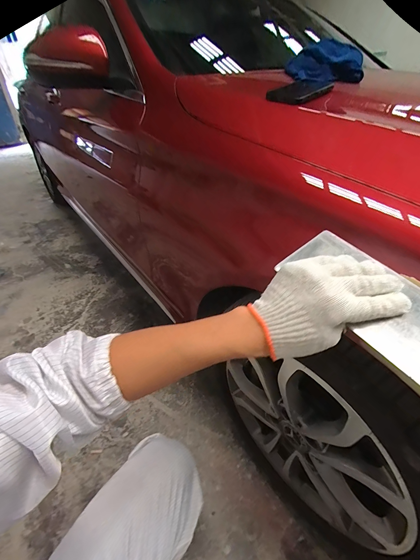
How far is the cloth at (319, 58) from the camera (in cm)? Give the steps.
Edges: (285, 67), (363, 70)
Real span ≈ 20.6 cm
Span in the image = √((363 − 285)² + (70 − 67)²) = 78 px
Focal length ≈ 260 px
Distance from the camera = focal length × real span ÷ span in the image = 260 × 20.6 ÷ 78 = 68.7 cm
